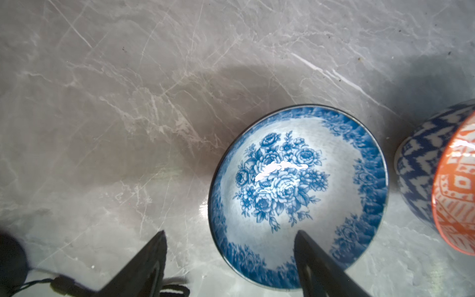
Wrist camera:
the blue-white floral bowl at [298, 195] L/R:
Right
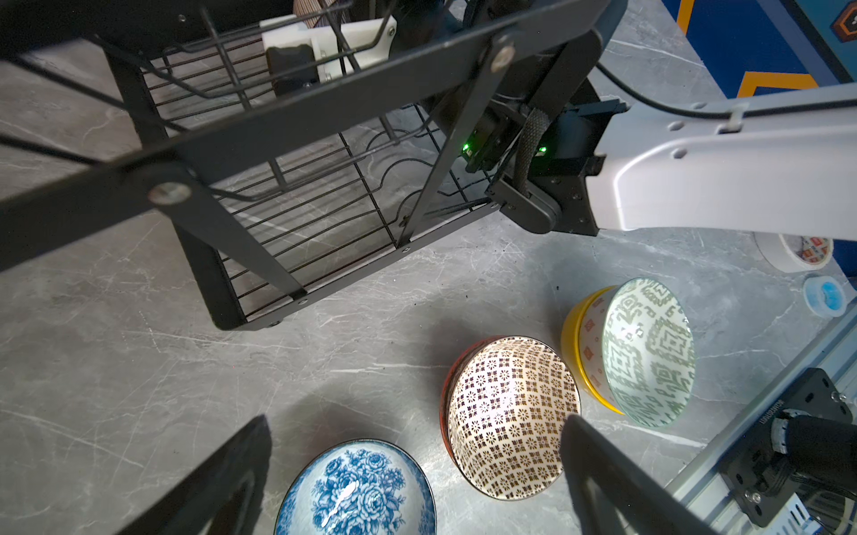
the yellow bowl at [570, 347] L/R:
Right
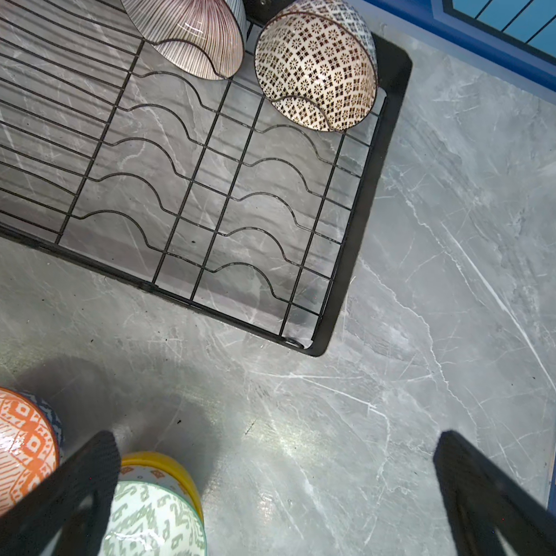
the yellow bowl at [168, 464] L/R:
Left
